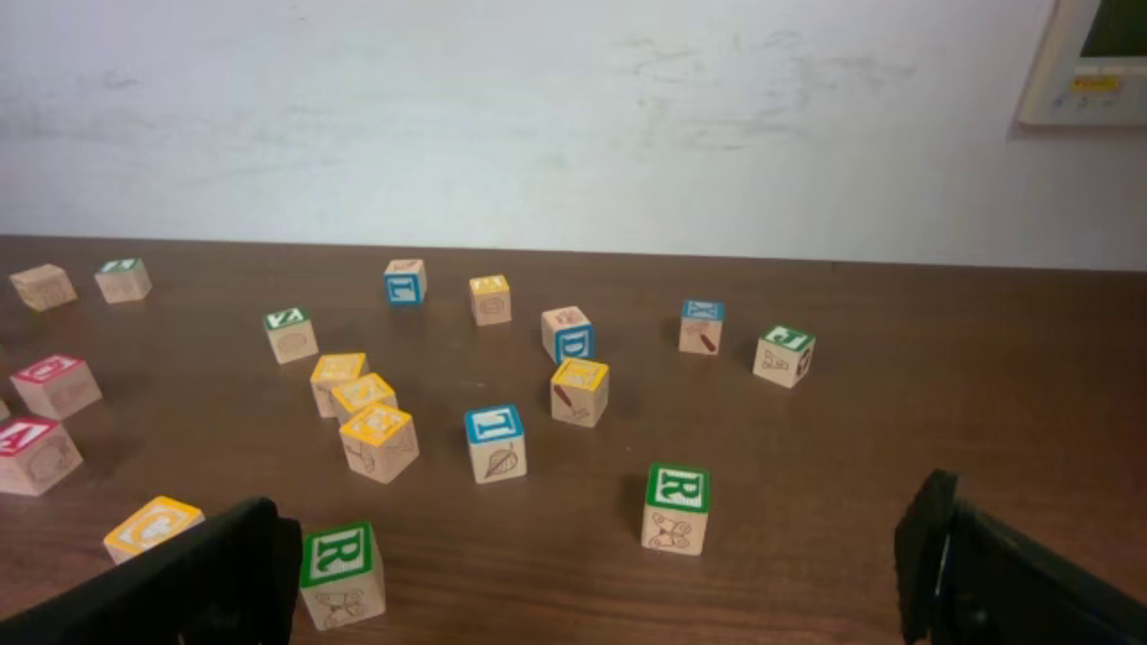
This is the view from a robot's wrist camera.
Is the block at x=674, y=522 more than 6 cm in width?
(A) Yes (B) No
(B)
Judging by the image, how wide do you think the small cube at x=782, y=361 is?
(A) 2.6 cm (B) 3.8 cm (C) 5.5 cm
(B)
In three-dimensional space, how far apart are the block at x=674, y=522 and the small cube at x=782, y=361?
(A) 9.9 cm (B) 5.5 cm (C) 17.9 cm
(C)
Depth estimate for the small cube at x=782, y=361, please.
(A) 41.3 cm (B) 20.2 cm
(A)
